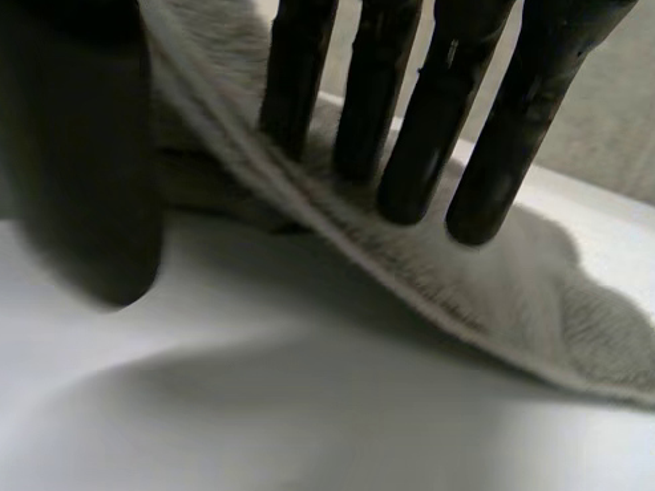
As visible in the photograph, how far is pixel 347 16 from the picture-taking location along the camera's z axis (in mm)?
802

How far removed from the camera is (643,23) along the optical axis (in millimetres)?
559

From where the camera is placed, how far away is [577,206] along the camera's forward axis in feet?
1.637

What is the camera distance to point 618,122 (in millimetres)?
586

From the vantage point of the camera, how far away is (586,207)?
501 millimetres

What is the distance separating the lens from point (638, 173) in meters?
0.579
